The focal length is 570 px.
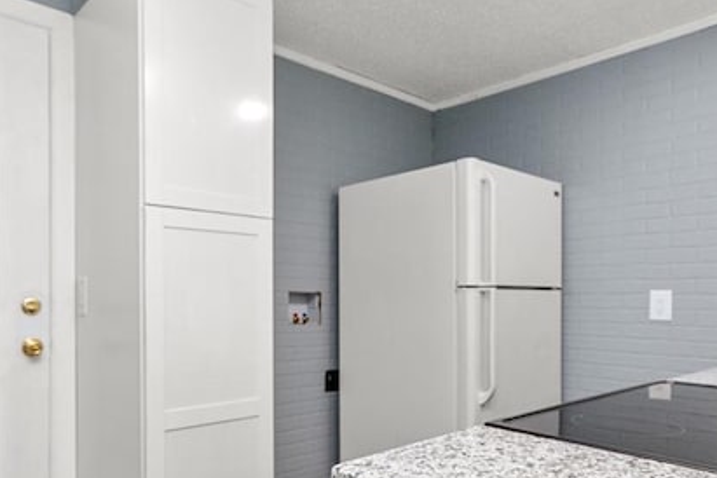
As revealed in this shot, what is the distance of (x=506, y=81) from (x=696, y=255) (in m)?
1.34

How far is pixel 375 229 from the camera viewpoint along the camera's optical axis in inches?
106

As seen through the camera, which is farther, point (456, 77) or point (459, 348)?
point (456, 77)

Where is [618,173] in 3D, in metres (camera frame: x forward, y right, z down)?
(2.71, 1.21, -0.30)

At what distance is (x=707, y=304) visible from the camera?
236 cm

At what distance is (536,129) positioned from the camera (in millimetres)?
3045

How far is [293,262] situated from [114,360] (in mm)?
1117

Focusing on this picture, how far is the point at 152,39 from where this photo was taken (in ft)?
5.58

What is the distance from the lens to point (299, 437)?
265cm

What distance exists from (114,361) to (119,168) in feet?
1.98

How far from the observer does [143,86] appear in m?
1.68

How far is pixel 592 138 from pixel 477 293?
3.48 ft

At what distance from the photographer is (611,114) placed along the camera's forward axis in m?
2.76

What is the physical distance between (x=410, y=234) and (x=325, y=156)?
683 millimetres

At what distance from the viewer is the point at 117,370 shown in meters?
1.72

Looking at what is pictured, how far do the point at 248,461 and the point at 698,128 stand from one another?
88.6 inches

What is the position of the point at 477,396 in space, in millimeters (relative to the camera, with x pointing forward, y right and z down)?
(2305, 487, 653)

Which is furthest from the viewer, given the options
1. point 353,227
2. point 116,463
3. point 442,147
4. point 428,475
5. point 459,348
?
point 442,147

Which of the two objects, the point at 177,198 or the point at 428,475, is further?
the point at 177,198

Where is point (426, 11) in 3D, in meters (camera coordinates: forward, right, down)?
(2.43, 0.28, -0.93)

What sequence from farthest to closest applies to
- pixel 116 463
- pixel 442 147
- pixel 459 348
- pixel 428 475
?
pixel 442 147 > pixel 459 348 > pixel 116 463 > pixel 428 475

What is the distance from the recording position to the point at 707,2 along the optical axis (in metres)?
2.36

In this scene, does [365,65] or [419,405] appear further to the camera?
[365,65]
